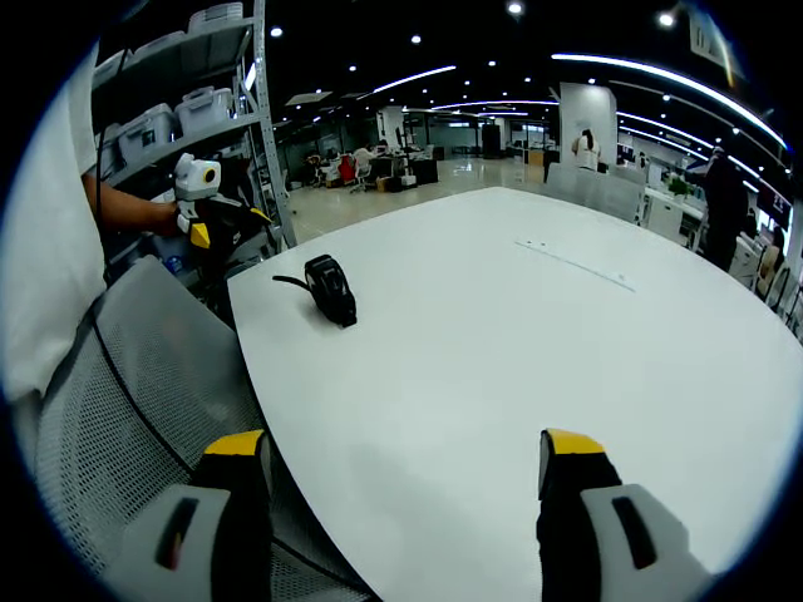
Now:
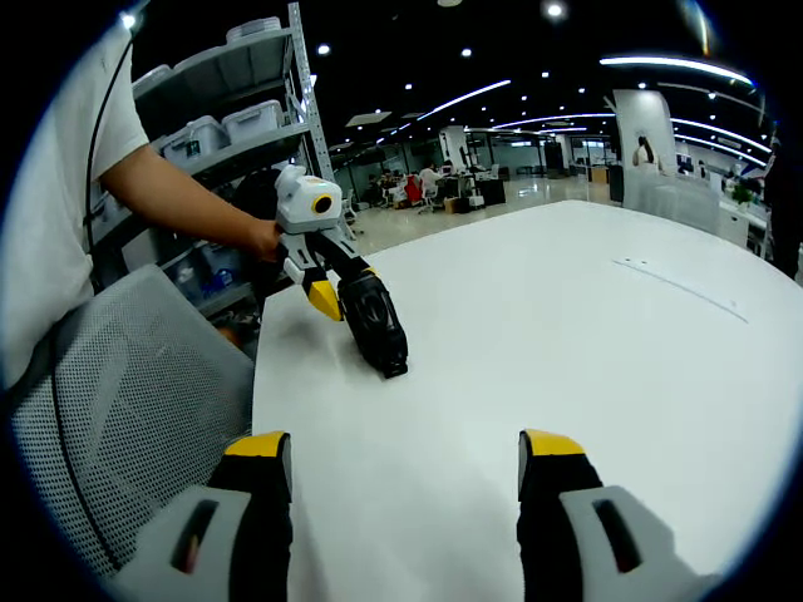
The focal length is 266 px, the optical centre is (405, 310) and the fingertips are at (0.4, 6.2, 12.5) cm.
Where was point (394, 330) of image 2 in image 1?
[347, 295]
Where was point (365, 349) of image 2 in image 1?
[327, 310]
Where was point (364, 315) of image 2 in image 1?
[327, 285]
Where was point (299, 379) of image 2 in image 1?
[275, 344]
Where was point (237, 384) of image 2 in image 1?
[227, 353]
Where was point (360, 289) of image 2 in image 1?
[323, 267]
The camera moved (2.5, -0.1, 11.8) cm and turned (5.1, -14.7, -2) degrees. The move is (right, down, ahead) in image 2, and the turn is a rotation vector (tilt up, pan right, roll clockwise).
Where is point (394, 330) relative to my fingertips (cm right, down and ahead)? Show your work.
Match in image 1: (347, 295)
Lens distortion: small
With the camera's turn undone = (347, 295) rotated by (-5.1, 14.7, 2) degrees = (416, 318)
Parallax in x = 416 - 394 = 22 px
Pixels from centre = 416 - 405 = 11 px
Depth = (focal length · move right - pixels from centre · move ahead) / parallax = (266 · 2.5 - 11 · 11.8) / 22 = (665 - 129.8) / 22 = 535.2 / 22 = 24.3 cm
Right of the camera = (x - centre x) · depth / focal length = (394 - 405) · 24.3 / 266 = -1.0 cm
Down from the camera = (y - centre y) · depth / focal length = (330 - 310) · 24.3 / 266 = 1.8 cm
Offset = (right, down, depth) - fingertips = (-1.0, 1.8, 24.3) - (0.4, 6.2, 12.5) = (-1.4, -4.4, 11.8) cm
Is that point where the fingertips would close? no
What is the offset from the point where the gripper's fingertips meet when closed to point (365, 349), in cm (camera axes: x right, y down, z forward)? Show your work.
Match in image 1: (327, 310)
Lens distortion: too large to triangulate
Depth by eye ≈ 25.6 cm
Right of the camera = (x - centre x) · depth / focal length = (365 - 405) · 25.6 / 266 = -3.8 cm
Down from the camera = (y - centre y) · depth / focal length = (349 - 310) · 25.6 / 266 = 3.8 cm
Offset = (right, down, depth) - fingertips = (-3.8, 3.8, 25.6) - (0.4, 6.2, 12.5) = (-4.2, -2.4, 13.1) cm
Is that point where the fingertips would close? no
